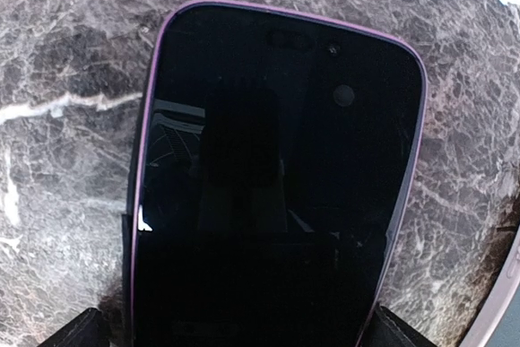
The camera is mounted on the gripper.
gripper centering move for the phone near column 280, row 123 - 0.010 meters to the right, then 0.067 meters up
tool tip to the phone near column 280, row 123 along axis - 0.008 meters
